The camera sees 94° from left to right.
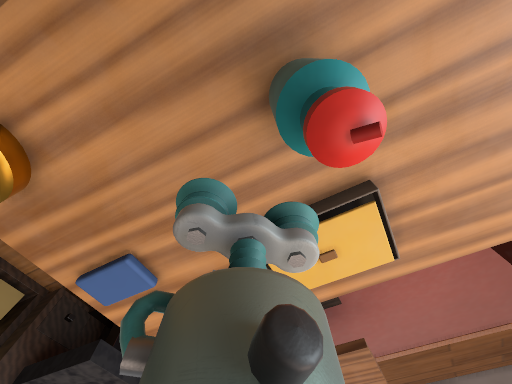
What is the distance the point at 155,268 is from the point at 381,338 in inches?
81.49

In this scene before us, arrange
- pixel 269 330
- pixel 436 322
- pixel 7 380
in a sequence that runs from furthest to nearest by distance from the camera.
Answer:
pixel 436 322
pixel 7 380
pixel 269 330

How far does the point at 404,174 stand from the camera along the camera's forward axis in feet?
1.005

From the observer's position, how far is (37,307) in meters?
1.444

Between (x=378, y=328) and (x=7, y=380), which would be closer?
(x=7, y=380)

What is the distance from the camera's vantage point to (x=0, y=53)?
0.780 feet

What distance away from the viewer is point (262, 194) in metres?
0.319

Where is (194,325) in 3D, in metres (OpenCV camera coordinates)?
(-0.014, 0.030, 0.054)

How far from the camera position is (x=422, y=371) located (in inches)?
83.29

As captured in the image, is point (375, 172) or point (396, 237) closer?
point (375, 172)

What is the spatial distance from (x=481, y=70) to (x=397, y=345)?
7.435ft

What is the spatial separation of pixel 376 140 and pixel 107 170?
0.996 ft

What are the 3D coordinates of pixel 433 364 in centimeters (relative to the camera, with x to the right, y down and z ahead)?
(152.4, 148.1, 205.8)

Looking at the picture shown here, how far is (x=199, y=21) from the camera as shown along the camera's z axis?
0.226m

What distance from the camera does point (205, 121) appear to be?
0.272m

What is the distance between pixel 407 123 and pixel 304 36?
0.498 feet

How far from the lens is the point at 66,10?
0.727 ft

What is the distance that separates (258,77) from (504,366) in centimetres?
326.3

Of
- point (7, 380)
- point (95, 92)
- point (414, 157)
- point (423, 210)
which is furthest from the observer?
point (7, 380)

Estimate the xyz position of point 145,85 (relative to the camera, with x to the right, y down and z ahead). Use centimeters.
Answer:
(-11.7, -11.2, 25.3)

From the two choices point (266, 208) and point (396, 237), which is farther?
point (396, 237)

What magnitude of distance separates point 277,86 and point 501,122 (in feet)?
0.904

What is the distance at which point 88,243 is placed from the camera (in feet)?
1.176
